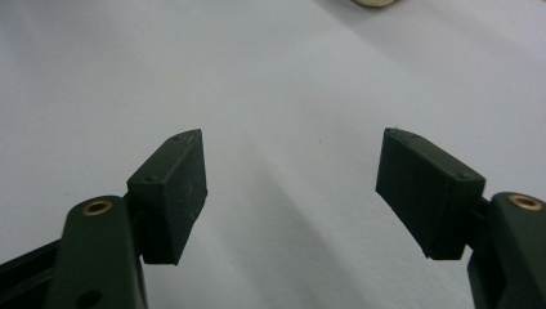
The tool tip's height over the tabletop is 4.4 cm.
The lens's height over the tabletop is 14.3 cm.
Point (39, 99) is 0.0 cm above the tabletop.
